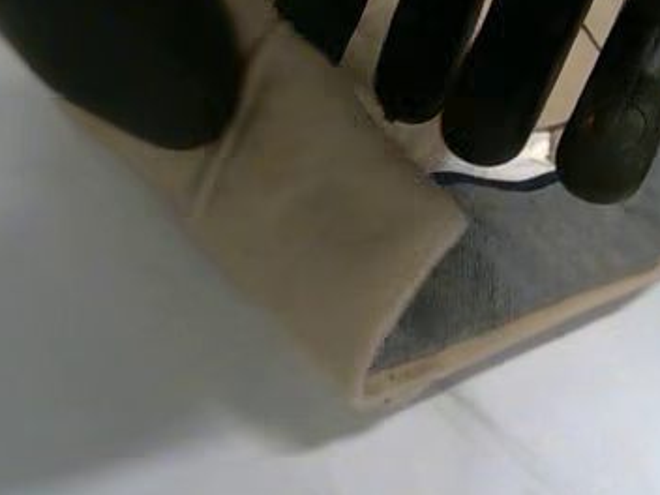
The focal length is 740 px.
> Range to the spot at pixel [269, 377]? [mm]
Roughly 141 mm.
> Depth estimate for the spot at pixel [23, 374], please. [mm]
Depth: 114 mm.
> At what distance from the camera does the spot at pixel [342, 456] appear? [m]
Looks like 0.143 m.
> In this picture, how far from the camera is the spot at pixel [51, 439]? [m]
0.112 m or so.
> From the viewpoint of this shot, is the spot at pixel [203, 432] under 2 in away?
No.
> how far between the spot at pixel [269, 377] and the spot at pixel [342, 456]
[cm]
I'd say 2.0 cm.
